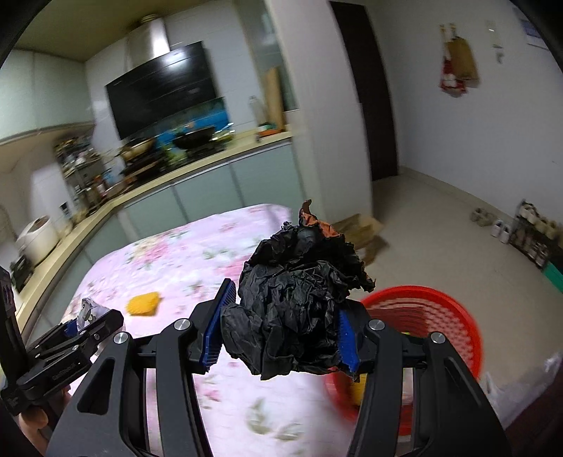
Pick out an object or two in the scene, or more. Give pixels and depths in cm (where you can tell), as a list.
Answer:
- kitchen counter (177,173): 111.0 cm
- red plastic basket (422,309): 25.5 cm
- rack (528,229)

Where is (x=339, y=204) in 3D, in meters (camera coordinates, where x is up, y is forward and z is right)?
(0.149, 1.156, 0.329)

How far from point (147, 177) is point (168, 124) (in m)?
0.495

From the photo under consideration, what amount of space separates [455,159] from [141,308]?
2224mm

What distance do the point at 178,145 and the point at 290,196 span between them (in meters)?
0.812

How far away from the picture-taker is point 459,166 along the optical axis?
4.452 ft

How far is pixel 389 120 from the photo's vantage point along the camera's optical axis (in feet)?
6.107

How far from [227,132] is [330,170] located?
0.967 metres

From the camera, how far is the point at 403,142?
6.379 feet

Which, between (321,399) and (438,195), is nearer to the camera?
(321,399)

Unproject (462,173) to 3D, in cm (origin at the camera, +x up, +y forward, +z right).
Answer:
(50.8, 135.0, 160.7)

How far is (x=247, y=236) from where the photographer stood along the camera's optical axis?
0.467m

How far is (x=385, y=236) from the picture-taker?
1.368 metres

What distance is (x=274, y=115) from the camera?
1.191 metres

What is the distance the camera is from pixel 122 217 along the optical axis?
3.643 feet

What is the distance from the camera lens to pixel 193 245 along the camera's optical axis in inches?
19.06

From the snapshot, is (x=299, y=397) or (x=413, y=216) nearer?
(x=299, y=397)

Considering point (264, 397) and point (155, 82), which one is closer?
point (264, 397)
